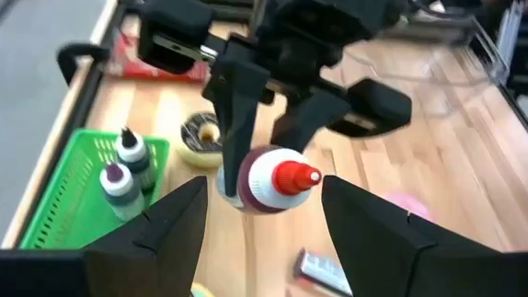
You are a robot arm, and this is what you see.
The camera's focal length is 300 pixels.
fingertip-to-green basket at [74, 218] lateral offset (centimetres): left 20.4
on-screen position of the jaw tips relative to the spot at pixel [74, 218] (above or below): above
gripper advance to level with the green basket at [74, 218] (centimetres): 19.5
